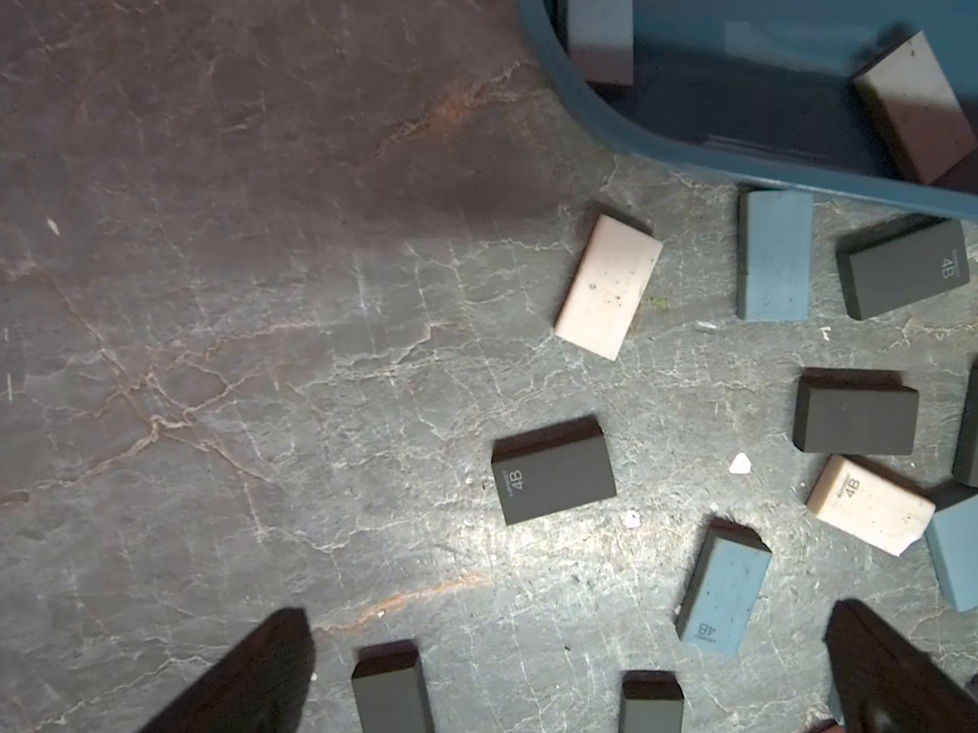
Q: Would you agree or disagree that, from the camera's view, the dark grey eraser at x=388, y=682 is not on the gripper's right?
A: Agree
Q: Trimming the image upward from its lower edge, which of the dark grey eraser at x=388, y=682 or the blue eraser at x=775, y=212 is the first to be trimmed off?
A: The dark grey eraser
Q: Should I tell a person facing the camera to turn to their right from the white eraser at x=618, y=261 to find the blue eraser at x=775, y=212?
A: No
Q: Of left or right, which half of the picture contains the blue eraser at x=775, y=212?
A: Right
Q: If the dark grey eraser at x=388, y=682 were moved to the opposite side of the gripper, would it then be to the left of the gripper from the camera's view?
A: No
